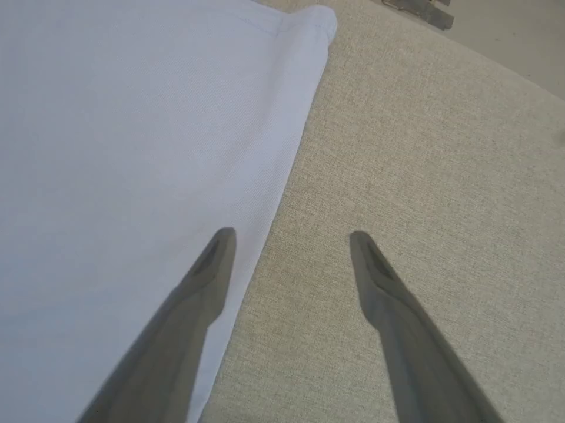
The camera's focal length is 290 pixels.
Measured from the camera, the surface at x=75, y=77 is 205 millimeters away.
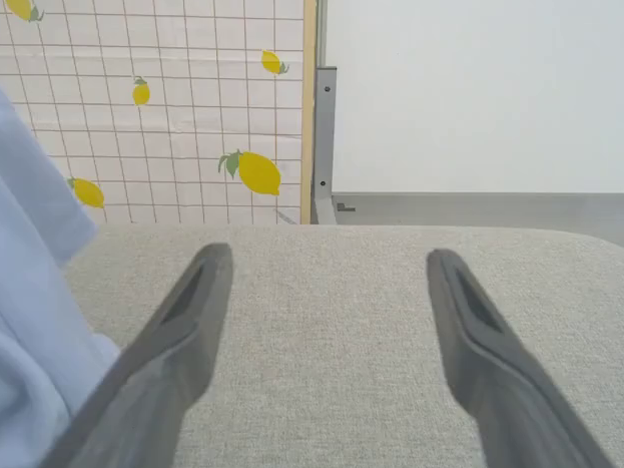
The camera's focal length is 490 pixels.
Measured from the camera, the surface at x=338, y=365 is 305 millimeters away.
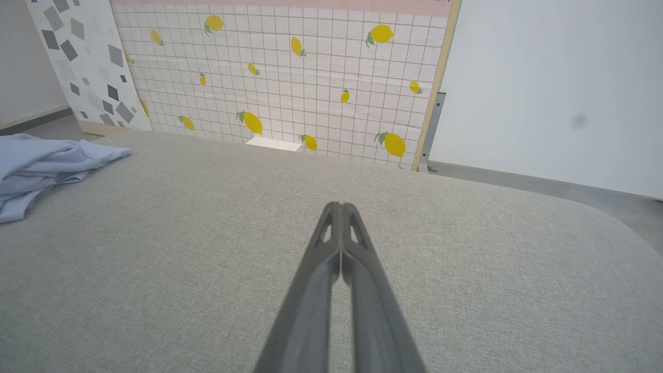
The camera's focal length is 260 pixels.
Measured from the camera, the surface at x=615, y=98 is 863 millimeters away.
